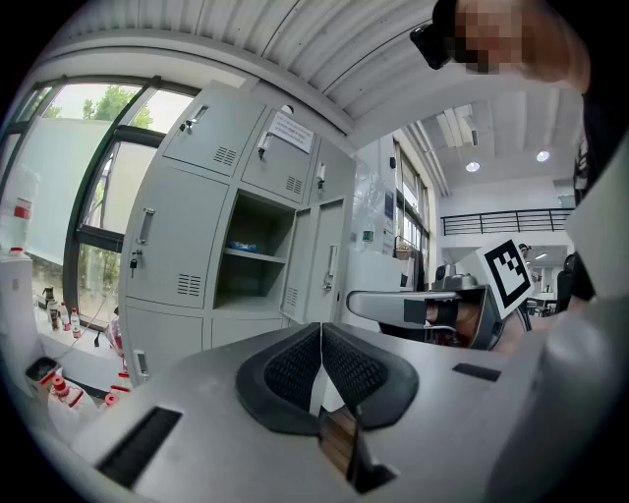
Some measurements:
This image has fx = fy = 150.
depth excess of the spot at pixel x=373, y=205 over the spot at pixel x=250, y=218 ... 6.9 in
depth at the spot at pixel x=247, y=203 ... 23.9 in
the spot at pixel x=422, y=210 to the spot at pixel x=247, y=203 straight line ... 226.4 in
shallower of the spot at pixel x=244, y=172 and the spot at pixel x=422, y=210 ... the spot at pixel x=244, y=172
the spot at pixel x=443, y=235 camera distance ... 199.3 in
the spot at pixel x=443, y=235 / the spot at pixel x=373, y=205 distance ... 249.5 in
